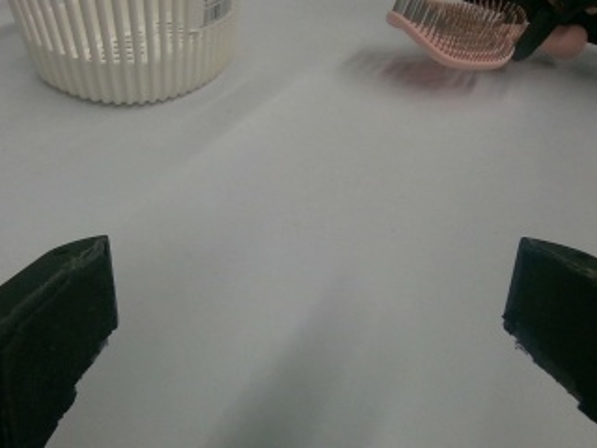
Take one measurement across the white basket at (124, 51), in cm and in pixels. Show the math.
Actual size ≈ 12.9 cm
Opposite edges: (28, 52), (232, 52)
Size in pixels = 232 - 28 = 204 px
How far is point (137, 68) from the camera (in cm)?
23.8
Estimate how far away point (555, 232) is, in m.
0.246
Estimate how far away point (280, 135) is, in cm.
26.6
